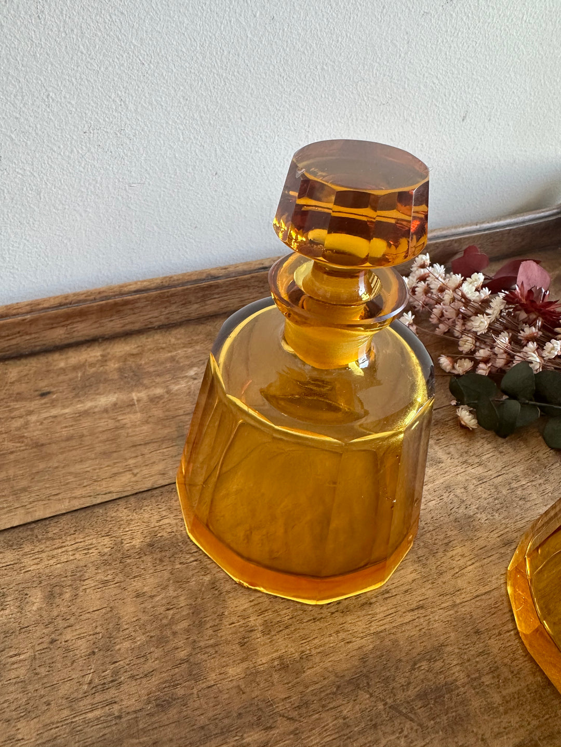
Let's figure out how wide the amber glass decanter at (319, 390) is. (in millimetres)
Approx. 90 millimetres

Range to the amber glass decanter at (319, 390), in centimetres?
Approx. 36.2 centimetres

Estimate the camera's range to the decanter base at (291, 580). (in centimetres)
Approx. 38.2 centimetres

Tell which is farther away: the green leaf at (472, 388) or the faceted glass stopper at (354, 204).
The green leaf

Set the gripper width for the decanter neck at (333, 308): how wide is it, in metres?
Approx. 0.047 metres

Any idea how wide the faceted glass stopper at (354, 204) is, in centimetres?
Approx. 5.1 centimetres

